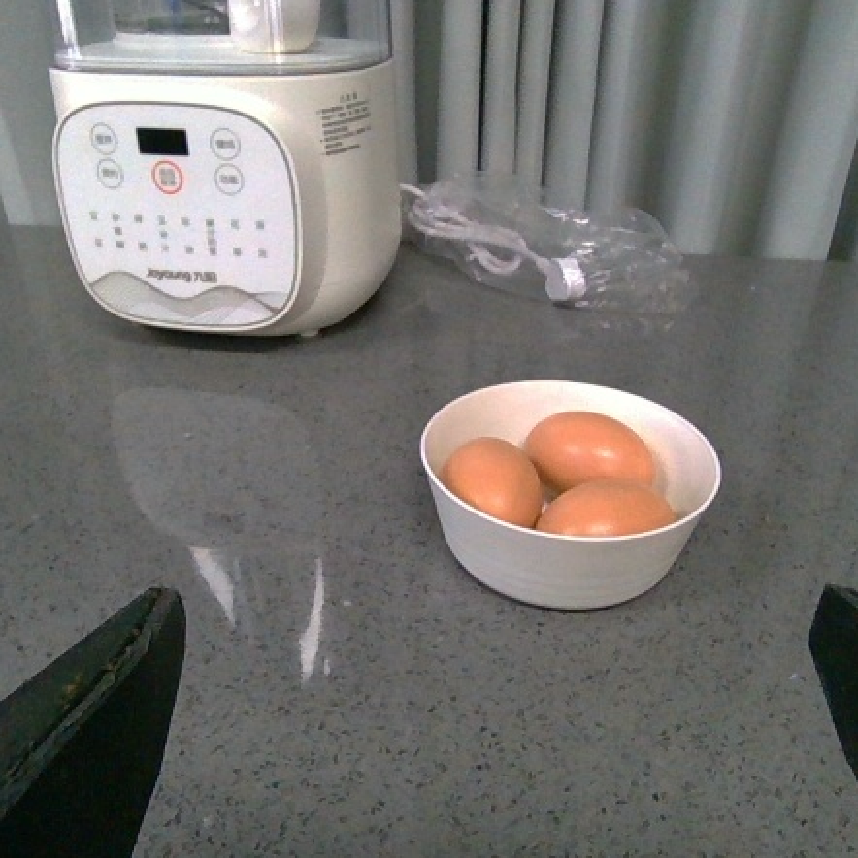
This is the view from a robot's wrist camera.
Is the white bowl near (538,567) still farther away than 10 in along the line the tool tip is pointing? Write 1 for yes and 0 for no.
0
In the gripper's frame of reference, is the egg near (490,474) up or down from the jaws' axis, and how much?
Down 3.8 in
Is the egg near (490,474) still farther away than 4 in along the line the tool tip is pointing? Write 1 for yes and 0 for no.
1
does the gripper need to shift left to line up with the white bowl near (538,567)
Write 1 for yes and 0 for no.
0
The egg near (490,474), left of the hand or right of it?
Right
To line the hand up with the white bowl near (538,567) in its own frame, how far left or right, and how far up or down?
Right 1.3 in, down 4.4 in
